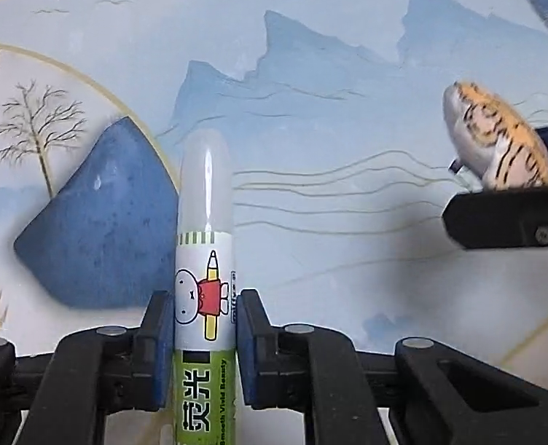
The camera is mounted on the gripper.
* **the point at column 124, row 77 camera depth (centimeters):** 25
* **nearest to cam (the point at column 178, row 130|the point at column 117, row 276):** point at column 117, row 276
* **the point at column 184, row 385 vs the point at column 530, row 24 farther:** point at column 530, row 24
* **estimated depth of the point at column 451, row 53 (centimeters):** 33
* **the point at column 365, row 168 depth from viewpoint (centimeters):** 26
